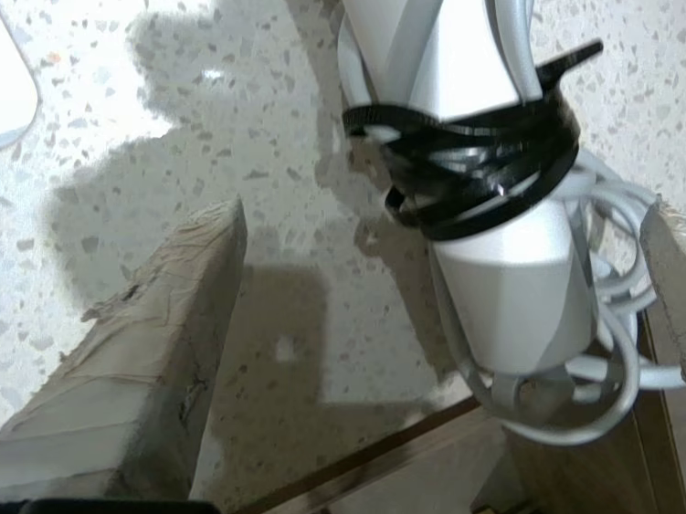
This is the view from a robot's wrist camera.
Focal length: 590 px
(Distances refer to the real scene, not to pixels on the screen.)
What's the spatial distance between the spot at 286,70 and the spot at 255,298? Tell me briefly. Looks like 0.082 m.
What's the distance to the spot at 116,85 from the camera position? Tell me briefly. Around 0.199 m.
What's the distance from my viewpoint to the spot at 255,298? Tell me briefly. Around 0.220 m.
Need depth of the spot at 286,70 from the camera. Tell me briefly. 0.207 m, roughly.
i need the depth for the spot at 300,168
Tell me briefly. About 0.215 m.
